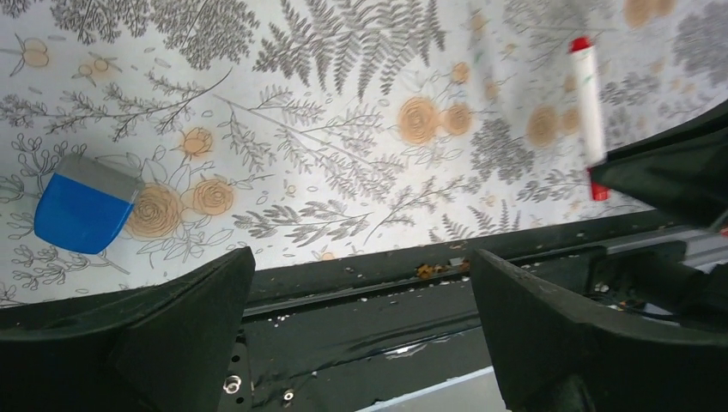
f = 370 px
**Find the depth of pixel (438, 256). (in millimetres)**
377 millimetres

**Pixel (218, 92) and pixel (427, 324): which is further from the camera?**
pixel (427, 324)

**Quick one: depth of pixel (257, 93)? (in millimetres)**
258 millimetres

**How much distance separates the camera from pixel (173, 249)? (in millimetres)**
260 millimetres

